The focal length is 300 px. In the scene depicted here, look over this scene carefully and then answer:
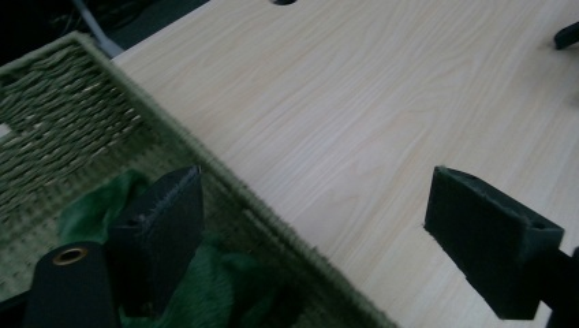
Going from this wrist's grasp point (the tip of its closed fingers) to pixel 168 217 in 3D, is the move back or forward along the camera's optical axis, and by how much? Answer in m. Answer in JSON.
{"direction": "back", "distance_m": 0.040}

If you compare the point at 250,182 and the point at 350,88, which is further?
the point at 350,88

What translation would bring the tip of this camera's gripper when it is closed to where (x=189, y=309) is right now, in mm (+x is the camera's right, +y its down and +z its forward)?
(-75, 89, 79)

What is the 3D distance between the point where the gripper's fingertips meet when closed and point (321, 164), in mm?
181

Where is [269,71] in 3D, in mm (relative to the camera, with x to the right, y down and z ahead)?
(-23, -113, 365)

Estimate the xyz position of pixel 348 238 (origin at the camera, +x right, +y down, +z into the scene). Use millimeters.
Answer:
(52, 64, 253)

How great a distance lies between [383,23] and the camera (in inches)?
15.88

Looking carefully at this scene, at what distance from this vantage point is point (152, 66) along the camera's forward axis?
382mm

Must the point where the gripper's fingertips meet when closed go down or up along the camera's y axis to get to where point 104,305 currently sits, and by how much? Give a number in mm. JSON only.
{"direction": "down", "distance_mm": 17}

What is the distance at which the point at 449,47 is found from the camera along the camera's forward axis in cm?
37.2

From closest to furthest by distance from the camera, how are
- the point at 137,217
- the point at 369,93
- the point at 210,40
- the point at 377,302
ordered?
the point at 137,217
the point at 377,302
the point at 369,93
the point at 210,40

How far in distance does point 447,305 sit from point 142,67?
419mm

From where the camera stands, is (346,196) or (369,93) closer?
(346,196)

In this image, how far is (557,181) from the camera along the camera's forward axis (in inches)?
10.66

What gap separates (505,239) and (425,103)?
291 mm

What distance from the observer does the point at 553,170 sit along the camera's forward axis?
0.277 m

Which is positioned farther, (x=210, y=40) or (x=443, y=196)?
(x=210, y=40)

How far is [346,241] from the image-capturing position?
25.2cm

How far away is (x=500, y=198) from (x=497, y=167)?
258 millimetres

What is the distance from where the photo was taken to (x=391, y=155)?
0.294 m

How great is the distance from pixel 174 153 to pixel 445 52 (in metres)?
0.344

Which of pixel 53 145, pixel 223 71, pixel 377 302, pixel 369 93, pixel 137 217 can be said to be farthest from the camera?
pixel 223 71

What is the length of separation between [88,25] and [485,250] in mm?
1786

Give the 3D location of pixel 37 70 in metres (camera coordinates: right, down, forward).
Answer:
(-0.196, -0.073, 0.229)

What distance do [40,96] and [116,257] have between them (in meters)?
0.254

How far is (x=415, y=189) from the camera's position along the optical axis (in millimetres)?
274

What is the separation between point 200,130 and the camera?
0.323 meters
